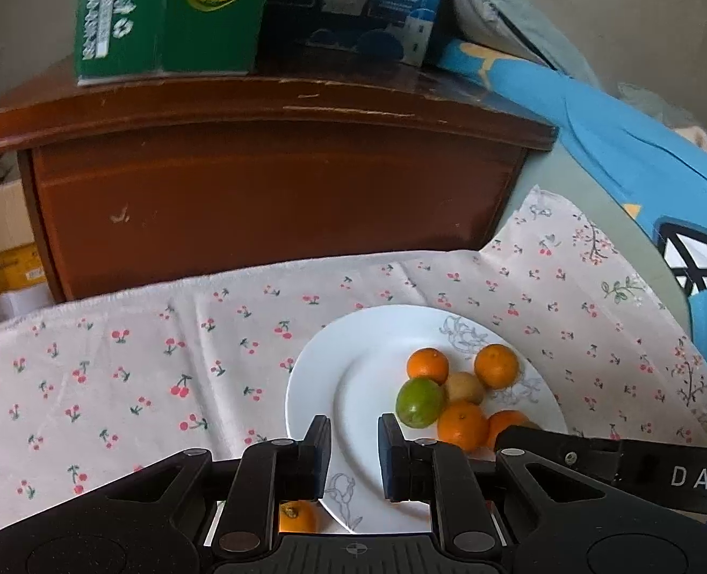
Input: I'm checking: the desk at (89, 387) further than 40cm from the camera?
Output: no
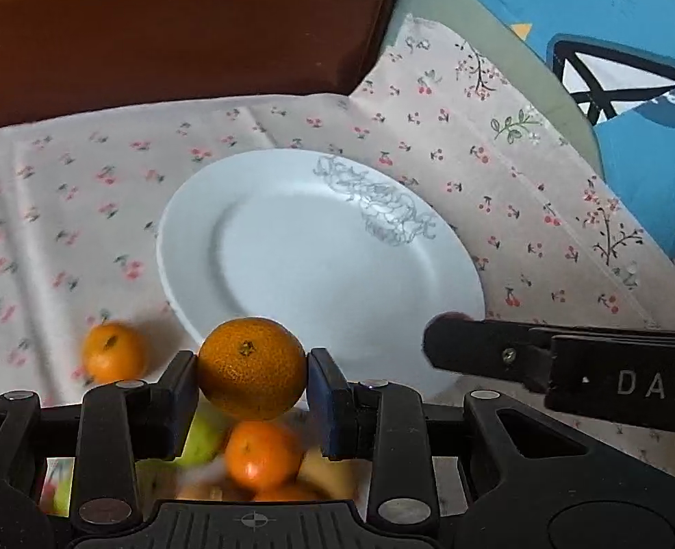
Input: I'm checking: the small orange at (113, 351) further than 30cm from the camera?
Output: no
